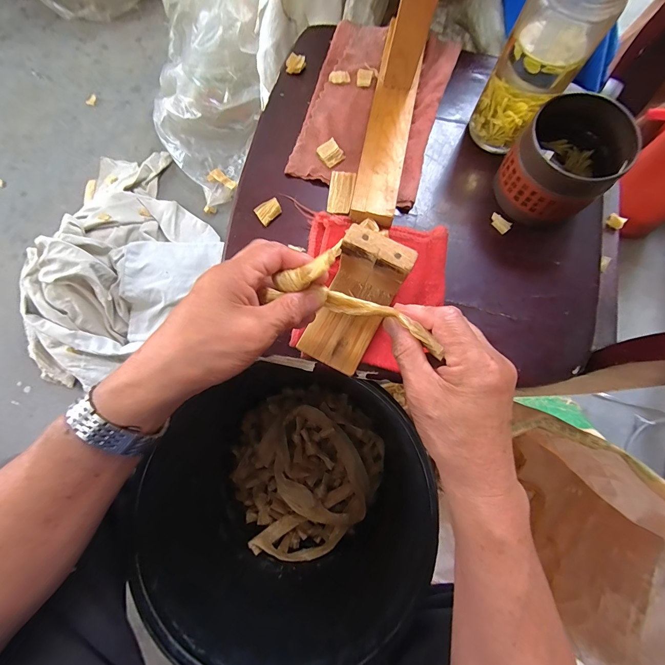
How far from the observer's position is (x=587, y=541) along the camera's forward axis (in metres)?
0.566

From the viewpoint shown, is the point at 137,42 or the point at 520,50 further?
the point at 137,42

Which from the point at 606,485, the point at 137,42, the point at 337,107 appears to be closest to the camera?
the point at 337,107

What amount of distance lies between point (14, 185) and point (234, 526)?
3.418 feet

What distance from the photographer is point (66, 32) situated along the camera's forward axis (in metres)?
1.009

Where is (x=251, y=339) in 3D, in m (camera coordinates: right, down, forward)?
(-0.052, 0.005, 0.210)

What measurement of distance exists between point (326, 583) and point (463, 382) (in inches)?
17.99

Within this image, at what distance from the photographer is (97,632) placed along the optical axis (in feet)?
0.953

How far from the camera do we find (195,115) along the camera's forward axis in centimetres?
77.1

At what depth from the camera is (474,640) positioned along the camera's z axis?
0.219 metres

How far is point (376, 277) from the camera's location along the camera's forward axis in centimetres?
29.5

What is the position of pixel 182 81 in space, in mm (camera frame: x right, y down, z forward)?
(-344, -576, 751)

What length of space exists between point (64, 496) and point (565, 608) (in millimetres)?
742

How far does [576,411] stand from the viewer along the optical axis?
0.646 meters

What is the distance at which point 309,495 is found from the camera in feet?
1.861

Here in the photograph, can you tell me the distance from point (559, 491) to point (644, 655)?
293 mm

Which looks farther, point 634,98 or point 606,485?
point 606,485

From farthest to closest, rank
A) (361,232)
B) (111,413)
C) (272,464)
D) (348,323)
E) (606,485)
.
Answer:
(272,464), (606,485), (348,323), (361,232), (111,413)

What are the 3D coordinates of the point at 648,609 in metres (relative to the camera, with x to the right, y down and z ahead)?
(0.394, 0.346, 0.410)

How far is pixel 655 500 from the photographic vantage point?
0.398 meters

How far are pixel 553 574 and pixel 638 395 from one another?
1.356ft

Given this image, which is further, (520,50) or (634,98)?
(634,98)

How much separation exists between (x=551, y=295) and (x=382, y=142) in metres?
0.240
